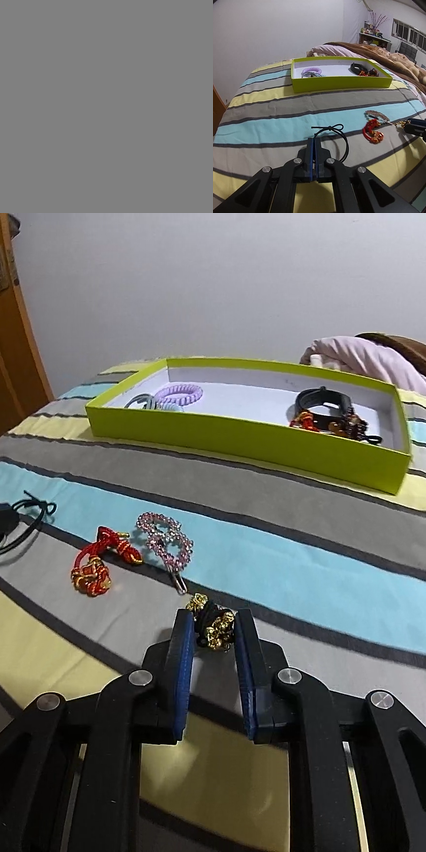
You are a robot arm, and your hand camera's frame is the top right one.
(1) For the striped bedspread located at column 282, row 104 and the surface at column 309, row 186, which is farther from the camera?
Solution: the striped bedspread located at column 282, row 104
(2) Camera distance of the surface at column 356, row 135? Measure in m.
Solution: 0.142 metres
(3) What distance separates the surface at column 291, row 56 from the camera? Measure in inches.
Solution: 46.6 inches
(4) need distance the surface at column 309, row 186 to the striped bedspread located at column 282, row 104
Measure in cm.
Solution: 14.9 centimetres
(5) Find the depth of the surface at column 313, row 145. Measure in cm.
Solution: 10.4 centimetres
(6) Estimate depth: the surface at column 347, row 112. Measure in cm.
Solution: 17.7 centimetres
